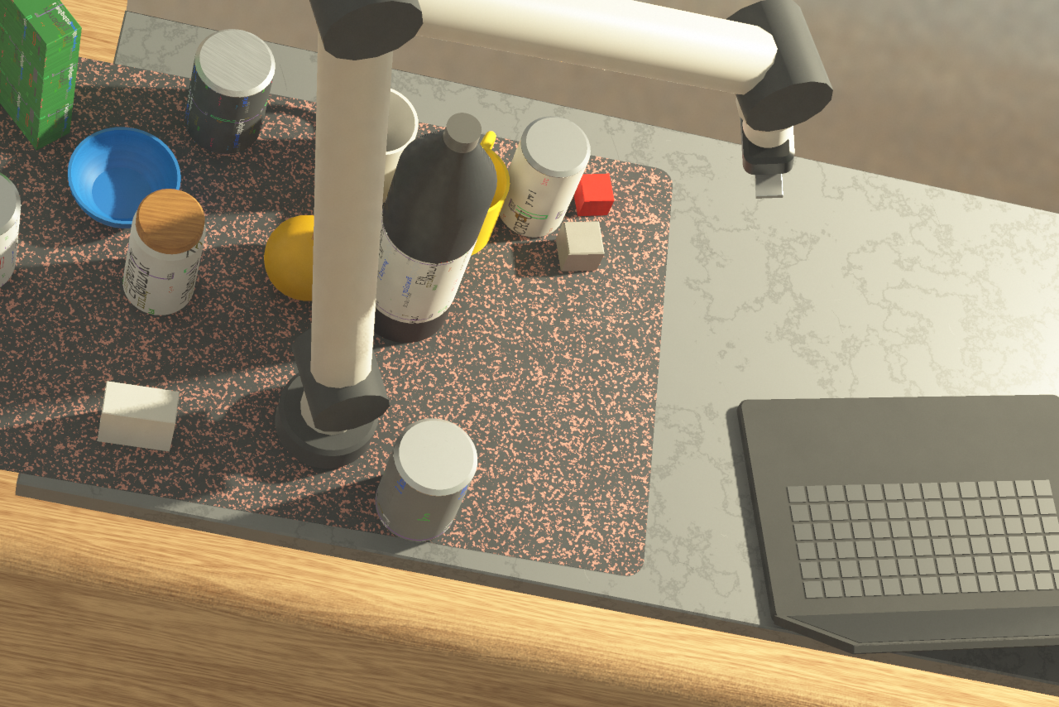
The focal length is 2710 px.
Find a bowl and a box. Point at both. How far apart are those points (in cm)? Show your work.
Bowl: pixel (120, 173), depth ≈ 253.4 cm
Box: pixel (138, 416), depth ≈ 236.5 cm
Difference in the image plane ≈ 22.6 cm
Depth difference = 253.4 - 236.5 = 16.9 cm
Distance = √(difference in the image plane² + depth difference²) = √(22.6² + 16.9²) = 28.2 cm
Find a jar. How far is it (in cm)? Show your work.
Position in the image: (164, 252)
Edge pixels: (128, 244), (200, 259)
Size in pixels = √((200 - 128)² + (259 - 244)²) = 74 px
True size ≈ 6.4 cm
Depth = focal length · true size / size in pixels = 2710 · 6.4 / 74 = 234.4 cm
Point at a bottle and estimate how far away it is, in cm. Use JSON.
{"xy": [431, 228], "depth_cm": 233.3}
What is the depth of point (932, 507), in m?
2.54
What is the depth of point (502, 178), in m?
2.54
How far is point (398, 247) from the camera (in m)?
2.38
